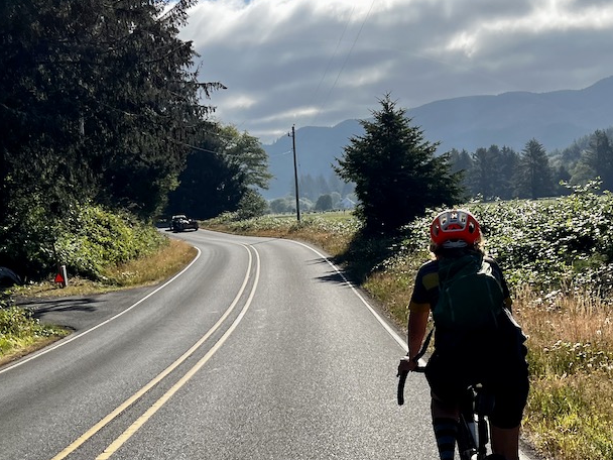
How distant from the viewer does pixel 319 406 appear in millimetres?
9160

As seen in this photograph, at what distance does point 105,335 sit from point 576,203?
14.4m

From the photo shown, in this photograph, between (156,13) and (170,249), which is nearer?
(156,13)

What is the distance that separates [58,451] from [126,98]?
21.8m

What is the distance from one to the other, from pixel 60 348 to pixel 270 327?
474cm

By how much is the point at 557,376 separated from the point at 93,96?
22017 millimetres

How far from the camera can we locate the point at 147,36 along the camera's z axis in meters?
28.9

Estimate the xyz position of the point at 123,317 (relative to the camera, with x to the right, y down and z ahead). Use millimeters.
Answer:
(-5344, 2594, 21756)

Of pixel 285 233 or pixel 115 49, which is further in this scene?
pixel 285 233

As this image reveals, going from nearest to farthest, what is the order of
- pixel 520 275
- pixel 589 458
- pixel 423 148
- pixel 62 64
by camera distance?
pixel 589 458 < pixel 520 275 < pixel 62 64 < pixel 423 148

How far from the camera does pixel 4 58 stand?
25773 mm

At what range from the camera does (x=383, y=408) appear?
8.81 meters

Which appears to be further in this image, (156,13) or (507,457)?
(156,13)

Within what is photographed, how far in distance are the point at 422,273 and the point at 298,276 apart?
26.4 m

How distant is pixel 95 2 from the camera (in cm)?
2654

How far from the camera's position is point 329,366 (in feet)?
39.0

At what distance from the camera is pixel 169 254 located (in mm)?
43784

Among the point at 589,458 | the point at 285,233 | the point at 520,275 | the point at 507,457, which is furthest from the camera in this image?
the point at 285,233

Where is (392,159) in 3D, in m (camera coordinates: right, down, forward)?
(4.15, -3.26, 35.93)

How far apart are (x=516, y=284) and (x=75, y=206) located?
62.9 ft

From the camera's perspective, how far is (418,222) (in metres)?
33.5

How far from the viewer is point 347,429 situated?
793 cm

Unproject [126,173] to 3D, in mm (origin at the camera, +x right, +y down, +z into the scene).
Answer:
(-11286, -3419, 48070)
